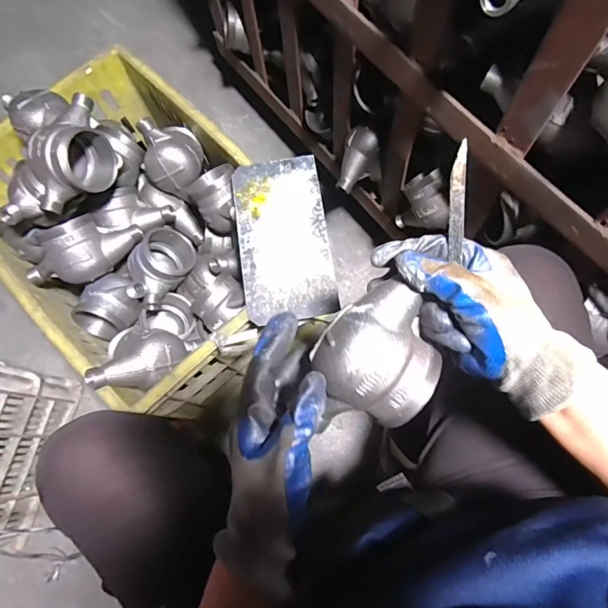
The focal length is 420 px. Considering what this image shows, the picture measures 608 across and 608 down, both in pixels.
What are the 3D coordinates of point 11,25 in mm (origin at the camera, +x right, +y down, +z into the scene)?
(-776, -737, 1189)

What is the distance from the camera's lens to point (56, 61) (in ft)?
3.764

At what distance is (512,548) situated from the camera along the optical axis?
21.7 cm

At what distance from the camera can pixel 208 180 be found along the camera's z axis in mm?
671

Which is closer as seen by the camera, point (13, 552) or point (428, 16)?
point (428, 16)

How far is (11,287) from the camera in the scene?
1.925ft

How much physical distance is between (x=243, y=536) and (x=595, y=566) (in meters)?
0.198

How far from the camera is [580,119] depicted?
0.362 m

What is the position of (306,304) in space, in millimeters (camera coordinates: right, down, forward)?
(4, 1, 545)

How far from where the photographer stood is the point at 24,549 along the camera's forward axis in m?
0.747

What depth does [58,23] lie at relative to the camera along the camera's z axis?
3.891 ft

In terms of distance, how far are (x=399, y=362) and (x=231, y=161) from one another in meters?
0.451

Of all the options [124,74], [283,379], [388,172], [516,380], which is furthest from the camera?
[124,74]

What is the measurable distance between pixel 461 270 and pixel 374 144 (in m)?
0.431

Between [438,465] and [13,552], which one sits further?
[13,552]

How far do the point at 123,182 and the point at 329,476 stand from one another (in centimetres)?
60.8

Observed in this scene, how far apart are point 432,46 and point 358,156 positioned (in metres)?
0.232

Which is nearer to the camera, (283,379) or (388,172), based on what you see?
(283,379)

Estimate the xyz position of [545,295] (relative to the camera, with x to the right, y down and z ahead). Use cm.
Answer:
(26.3, -0.9, 44.5)

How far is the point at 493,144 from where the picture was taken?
43.5cm

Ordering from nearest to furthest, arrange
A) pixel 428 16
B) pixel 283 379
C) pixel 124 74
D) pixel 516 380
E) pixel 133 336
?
pixel 516 380 < pixel 283 379 < pixel 428 16 < pixel 133 336 < pixel 124 74

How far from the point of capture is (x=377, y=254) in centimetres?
33.3

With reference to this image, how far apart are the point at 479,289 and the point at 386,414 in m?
0.115
